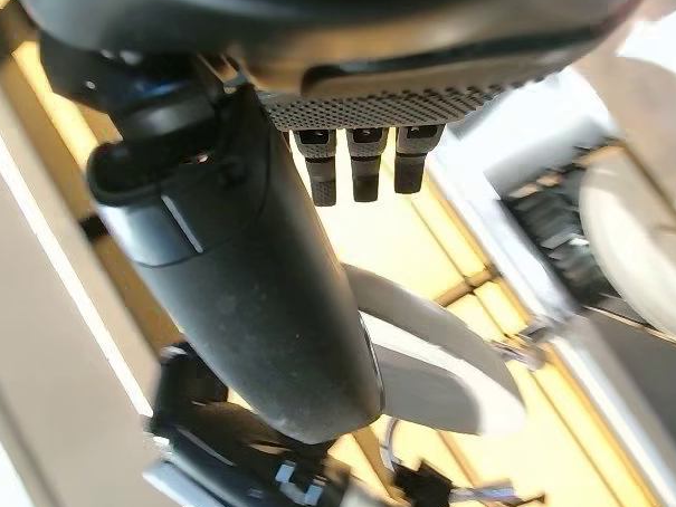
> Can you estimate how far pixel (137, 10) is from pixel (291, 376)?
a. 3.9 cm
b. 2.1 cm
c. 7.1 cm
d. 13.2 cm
c
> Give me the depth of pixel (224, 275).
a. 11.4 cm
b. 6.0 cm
b
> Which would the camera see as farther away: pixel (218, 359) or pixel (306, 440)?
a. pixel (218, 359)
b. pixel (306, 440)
b
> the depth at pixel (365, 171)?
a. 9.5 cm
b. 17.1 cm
b
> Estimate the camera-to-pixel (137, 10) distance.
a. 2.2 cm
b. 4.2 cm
b
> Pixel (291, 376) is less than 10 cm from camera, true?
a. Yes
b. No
a
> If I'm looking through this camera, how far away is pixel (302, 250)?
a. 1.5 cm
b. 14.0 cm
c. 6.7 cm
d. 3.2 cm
c
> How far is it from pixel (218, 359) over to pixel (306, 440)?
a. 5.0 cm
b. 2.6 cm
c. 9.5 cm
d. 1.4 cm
a
